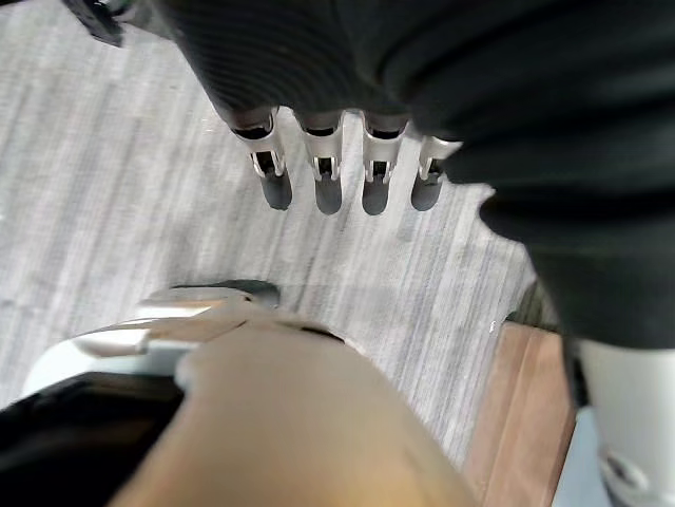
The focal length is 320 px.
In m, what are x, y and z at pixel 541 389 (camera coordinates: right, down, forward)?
(0.315, 0.202, 0.522)

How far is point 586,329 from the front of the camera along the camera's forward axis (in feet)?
0.249

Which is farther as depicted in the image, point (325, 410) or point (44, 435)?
point (325, 410)

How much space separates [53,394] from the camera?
0.101m

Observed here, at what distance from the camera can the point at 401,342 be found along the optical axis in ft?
2.025

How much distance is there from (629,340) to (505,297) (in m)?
0.638

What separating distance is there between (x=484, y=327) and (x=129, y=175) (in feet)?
2.301

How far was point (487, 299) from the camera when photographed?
64.5 centimetres

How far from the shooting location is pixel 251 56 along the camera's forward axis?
0.067m

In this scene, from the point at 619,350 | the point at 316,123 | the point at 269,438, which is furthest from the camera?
the point at 316,123

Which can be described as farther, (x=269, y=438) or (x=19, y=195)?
(x=19, y=195)

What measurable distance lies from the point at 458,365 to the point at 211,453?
628mm

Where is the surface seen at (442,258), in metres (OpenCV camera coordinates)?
(0.185, -0.012, 0.624)

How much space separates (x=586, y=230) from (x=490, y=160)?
2.4cm

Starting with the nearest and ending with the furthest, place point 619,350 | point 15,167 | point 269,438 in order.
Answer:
point 619,350 → point 269,438 → point 15,167

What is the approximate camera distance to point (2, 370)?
504mm

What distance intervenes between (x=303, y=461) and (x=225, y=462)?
0.85 inches

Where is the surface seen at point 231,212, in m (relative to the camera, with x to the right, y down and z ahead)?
(-0.200, -0.088, 0.552)

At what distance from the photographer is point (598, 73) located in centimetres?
4.1

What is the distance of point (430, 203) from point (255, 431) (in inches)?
4.97

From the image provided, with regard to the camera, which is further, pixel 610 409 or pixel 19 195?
pixel 19 195

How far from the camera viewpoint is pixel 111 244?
1.721ft

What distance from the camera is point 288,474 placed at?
8.9 centimetres
